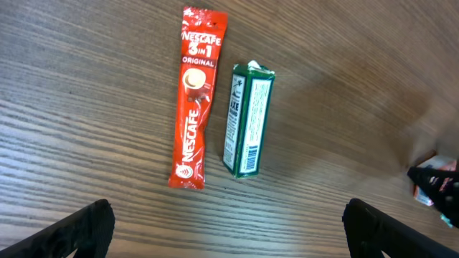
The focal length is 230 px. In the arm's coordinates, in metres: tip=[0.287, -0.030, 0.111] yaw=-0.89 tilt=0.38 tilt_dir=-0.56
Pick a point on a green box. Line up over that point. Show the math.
Green box: pixel (254, 77)
Going straight down, the gripper lands at: (181, 126)
Offset right in the image ≈ 0.055 m
Offset up in the image ≈ 0.042 m
Image right, in the arm's axes = (cos(yaw), sin(yaw)) = (cos(-0.89), sin(-0.89)) = (0.629, -0.777)
Image up, in the arm's axes = (-sin(yaw), cos(yaw)) = (0.777, 0.629)
Move = offset right × image right + offset up × image up = 0.055 × (0.629, -0.777) + 0.042 × (0.777, 0.629) = (0.067, -0.016) m
Goal = tip + move = (0.287, -0.030) + (0.067, -0.016) = (0.354, -0.046) m
Distance to move = √(0.067² + (-0.016)²) = 0.069 m
Already lined up (within 0.02 m)? 0.069 ≥ 0.02, so no
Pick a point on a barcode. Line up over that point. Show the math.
Barcode: pixel (254, 147)
Going straight down, the gripper lands at: (181, 126)
Offset right in the image ≈ 0.059 m
Offset up in the image ≈ -0.019 m
Image right, in the arm's axes = (cos(yaw), sin(yaw)) = (cos(-0.89), sin(-0.89)) = (0.629, -0.777)
Image up, in the arm's axes = (-sin(yaw), cos(yaw)) = (0.777, 0.629)
Move = offset right × image right + offset up × image up = 0.059 × (0.629, -0.777) + (-0.019) × (0.777, 0.629) = (0.022, -0.058) m
Goal = tip + move = (0.287, -0.030) + (0.022, -0.058) = (0.309, -0.088) m
Distance to move = √(0.022² + (-0.058)²) = 0.062 m
Already lined up (within 0.02 m)? 0.062 ≥ 0.02, so no
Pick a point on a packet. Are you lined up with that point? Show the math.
Packet: pixel (204, 22)
Going straight down, the gripper lands at: (181, 126)
Offset right in the image ≈ 0.023 m
Offset up in the image ≈ 0.082 m
Image right, in the arm's axes = (cos(yaw), sin(yaw)) = (cos(-0.89), sin(-0.89)) = (0.629, -0.777)
Image up, in the arm's axes = (-sin(yaw), cos(yaw)) = (0.777, 0.629)
Move = offset right × image right + offset up × image up = 0.023 × (0.629, -0.777) + 0.082 × (0.777, 0.629) = (0.078, 0.034) m
Goal = tip + move = (0.287, -0.030) + (0.078, 0.034) = (0.365, 0.004) m
Distance to move = √(0.078² + 0.034²) = 0.085 m
Lined up (within 0.02 m)? 0.085 ≥ 0.02, so no
